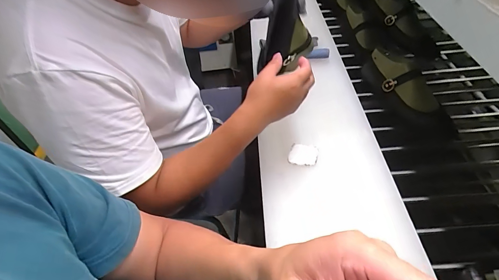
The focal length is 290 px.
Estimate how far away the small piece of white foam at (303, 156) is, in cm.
58.0
